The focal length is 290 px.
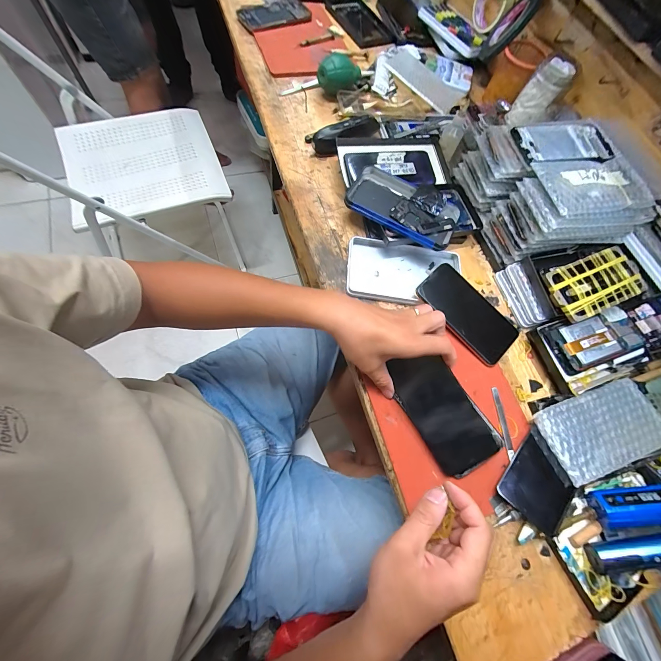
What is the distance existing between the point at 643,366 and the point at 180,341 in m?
1.204

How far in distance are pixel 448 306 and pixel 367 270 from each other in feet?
0.422

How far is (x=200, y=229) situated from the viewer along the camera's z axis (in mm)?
1178

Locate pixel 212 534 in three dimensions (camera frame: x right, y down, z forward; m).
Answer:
(-0.132, 0.228, 0.330)

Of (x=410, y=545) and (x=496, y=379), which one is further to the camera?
(x=496, y=379)

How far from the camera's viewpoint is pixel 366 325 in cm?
32.6

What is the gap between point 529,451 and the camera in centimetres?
37.5

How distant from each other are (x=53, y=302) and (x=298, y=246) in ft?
3.002

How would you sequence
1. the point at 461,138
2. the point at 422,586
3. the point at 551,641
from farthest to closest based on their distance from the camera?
the point at 461,138
the point at 551,641
the point at 422,586

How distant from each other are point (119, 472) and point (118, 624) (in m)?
0.108

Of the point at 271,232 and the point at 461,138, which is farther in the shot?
the point at 271,232

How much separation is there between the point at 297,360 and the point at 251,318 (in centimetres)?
23.9

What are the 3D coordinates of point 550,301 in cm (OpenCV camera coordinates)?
(31.4, -4.1, 42.1)

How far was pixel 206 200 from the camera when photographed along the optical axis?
0.778 meters

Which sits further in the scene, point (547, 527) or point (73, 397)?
point (547, 527)

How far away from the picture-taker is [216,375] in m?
0.512

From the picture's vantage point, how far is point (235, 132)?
121.8 cm

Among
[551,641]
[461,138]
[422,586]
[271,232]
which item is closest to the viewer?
[422,586]

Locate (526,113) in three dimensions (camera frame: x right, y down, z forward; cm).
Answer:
(37.5, -41.7, 56.4)

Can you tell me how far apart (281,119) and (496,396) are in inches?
23.20

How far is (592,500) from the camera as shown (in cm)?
36.9

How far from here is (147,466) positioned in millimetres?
287

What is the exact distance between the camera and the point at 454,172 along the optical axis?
515mm
